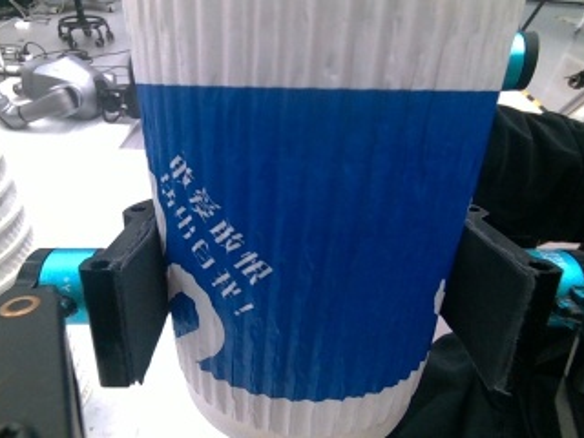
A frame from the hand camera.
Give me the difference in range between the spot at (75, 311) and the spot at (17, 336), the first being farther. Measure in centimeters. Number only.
2.1
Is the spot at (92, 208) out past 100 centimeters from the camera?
nope
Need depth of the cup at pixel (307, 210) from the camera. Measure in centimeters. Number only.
6.4
